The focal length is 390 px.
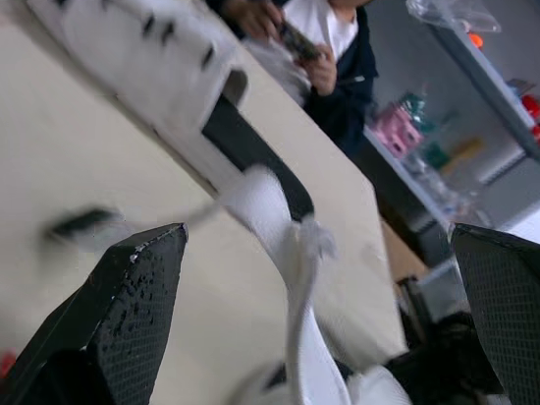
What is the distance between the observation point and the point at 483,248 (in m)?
0.086

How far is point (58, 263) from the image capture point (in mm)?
163

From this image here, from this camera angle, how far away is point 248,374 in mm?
202

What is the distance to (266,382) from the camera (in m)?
0.196

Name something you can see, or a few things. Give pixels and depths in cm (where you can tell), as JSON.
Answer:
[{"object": "seated person", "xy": [322, 28], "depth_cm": 104.7}, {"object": "strap", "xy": [293, 265]}]

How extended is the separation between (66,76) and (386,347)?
33.3 centimetres

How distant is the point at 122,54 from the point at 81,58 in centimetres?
2.8

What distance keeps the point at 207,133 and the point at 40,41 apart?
11.9 cm

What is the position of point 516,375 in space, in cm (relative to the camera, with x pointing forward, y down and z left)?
(7.3, 3.4, -4.8)

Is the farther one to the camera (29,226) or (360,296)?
(360,296)

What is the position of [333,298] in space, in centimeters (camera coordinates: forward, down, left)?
(32.9, 8.2, -5.4)

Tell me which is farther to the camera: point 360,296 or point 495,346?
point 360,296

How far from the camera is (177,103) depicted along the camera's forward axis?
26.7 centimetres

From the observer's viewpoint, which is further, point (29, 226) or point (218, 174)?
point (218, 174)

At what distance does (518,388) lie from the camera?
72 millimetres

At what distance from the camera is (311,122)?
71.1 cm

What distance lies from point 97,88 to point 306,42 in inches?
29.30

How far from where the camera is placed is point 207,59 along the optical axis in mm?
260
